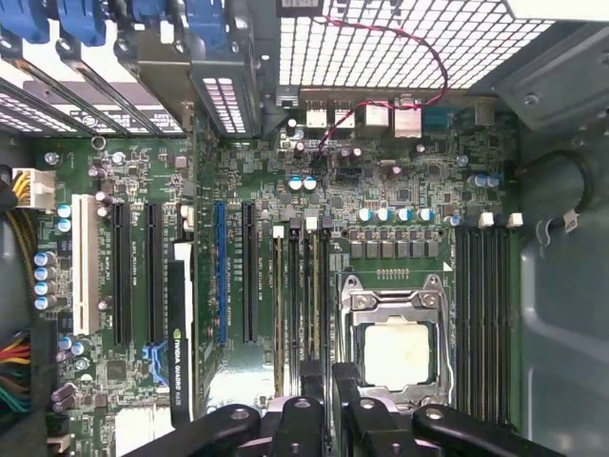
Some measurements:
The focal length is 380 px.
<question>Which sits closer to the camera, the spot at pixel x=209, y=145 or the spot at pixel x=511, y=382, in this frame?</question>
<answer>The spot at pixel x=209, y=145.</answer>
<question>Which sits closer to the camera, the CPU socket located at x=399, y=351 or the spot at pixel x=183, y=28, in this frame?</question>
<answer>The spot at pixel x=183, y=28.</answer>
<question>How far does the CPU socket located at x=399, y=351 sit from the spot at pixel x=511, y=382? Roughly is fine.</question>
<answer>9cm.</answer>
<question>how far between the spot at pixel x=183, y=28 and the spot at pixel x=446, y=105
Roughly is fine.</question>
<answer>17cm.</answer>
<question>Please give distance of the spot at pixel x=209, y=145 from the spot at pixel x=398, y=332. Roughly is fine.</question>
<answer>17cm.</answer>
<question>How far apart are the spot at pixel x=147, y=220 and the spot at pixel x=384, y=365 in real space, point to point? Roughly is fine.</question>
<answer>18cm.</answer>
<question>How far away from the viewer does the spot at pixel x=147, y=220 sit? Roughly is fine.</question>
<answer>24cm.</answer>
